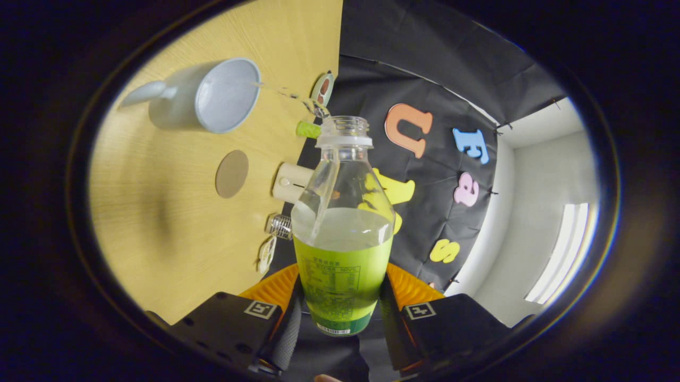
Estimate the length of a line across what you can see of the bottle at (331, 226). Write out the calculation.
Physical span: about 6.0 cm
Edge pixels: (291, 226), (393, 226)
Apparent span = 393 - 291 = 102 px
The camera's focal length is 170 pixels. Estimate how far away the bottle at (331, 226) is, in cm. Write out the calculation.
Distance from the camera = focal length * physical span / apparent span = 170 * 6.0 / 102 = 10.0 cm
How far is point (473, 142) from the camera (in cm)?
87.2
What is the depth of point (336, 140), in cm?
9.9
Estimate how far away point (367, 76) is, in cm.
71.3
